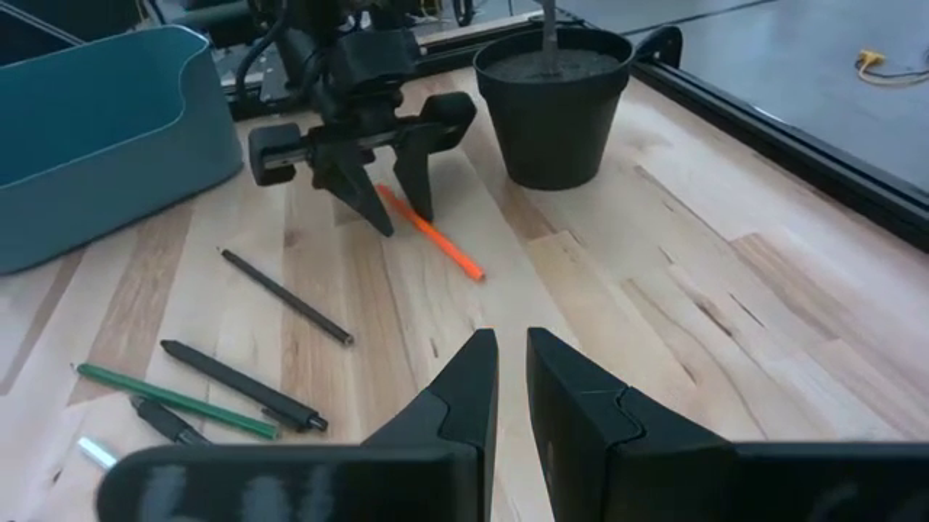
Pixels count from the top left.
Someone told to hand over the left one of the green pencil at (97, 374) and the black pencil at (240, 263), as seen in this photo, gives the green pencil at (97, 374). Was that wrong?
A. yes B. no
B.
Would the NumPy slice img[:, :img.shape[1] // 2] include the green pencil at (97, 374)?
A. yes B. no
A.
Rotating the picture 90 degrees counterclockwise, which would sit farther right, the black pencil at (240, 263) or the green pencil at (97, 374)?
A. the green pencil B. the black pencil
A.
